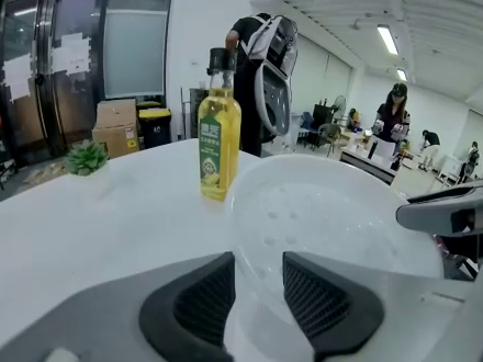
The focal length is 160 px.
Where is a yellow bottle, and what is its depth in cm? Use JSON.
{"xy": [218, 112], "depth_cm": 19.1}
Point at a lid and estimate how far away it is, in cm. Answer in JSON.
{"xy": [223, 59], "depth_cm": 16.9}
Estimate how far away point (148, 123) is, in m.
1.77
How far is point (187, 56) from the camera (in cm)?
190.9
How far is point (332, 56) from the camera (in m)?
3.73
